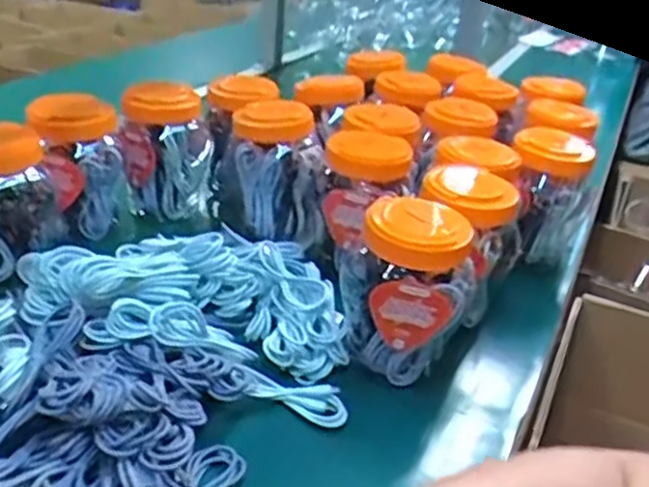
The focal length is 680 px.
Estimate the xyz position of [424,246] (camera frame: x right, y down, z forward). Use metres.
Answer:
(0.084, 0.003, 0.572)

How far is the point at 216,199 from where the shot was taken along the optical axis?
982 millimetres

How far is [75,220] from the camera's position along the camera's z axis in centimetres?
82.5

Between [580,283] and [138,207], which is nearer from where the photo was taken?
[138,207]

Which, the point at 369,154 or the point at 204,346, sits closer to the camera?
the point at 204,346

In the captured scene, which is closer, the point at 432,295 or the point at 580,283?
the point at 432,295

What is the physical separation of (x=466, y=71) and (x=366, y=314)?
0.529 metres

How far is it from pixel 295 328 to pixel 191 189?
33.1 centimetres

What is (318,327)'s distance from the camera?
2.149ft

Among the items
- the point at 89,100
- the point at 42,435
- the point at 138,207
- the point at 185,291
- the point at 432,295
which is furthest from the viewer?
the point at 138,207

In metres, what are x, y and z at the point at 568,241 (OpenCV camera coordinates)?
(0.334, -0.003, 0.932)

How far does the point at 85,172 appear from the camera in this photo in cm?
77.2

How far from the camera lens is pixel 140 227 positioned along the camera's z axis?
35.57 inches

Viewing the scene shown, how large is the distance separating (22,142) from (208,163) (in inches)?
11.28

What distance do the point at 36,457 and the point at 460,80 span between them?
80.6 cm

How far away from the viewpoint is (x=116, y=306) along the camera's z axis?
0.611 meters

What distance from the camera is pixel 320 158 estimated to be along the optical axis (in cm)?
79.0

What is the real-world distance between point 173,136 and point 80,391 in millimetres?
419

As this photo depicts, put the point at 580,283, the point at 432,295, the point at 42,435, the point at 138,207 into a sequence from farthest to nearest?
the point at 580,283 > the point at 138,207 > the point at 432,295 > the point at 42,435

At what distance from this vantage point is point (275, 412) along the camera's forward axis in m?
0.590

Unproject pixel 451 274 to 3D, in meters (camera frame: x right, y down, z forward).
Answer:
(0.110, 0.027, 0.592)

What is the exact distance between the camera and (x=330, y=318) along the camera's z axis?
2.213 ft

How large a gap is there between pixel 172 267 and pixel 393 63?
0.502 m
